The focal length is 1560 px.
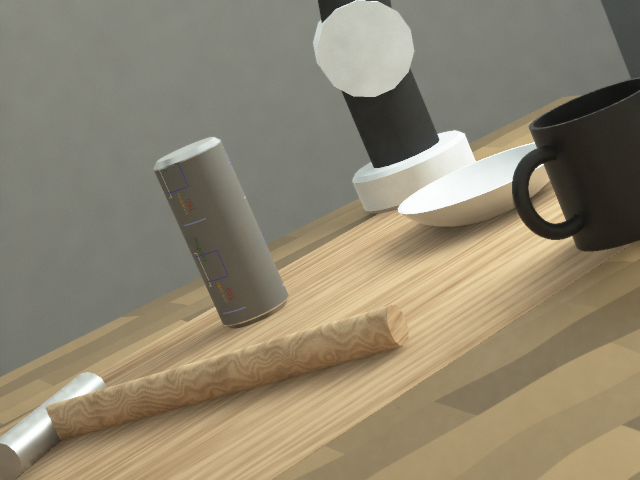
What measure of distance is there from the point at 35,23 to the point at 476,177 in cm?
345.8

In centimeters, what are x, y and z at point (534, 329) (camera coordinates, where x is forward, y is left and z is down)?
(83.4, -11.5, 4.8)

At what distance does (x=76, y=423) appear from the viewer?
100.5cm

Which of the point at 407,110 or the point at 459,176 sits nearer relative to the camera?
the point at 459,176

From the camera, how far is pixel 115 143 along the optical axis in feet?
14.960

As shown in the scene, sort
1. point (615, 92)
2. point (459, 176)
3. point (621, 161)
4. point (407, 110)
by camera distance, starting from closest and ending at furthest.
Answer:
point (621, 161) → point (615, 92) → point (459, 176) → point (407, 110)

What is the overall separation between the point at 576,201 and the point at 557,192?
0.018 m

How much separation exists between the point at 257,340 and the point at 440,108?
3456mm

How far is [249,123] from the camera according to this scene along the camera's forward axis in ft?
14.837

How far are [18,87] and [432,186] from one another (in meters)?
3.486

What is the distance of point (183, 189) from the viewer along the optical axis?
110.9cm

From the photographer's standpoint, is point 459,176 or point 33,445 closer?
point 33,445

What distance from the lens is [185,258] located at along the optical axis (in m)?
4.622

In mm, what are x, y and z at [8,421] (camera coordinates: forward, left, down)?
(1157, 232, 135)

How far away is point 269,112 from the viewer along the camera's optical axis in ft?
14.802

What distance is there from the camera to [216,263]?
1119 mm

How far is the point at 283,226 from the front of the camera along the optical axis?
180.41 inches

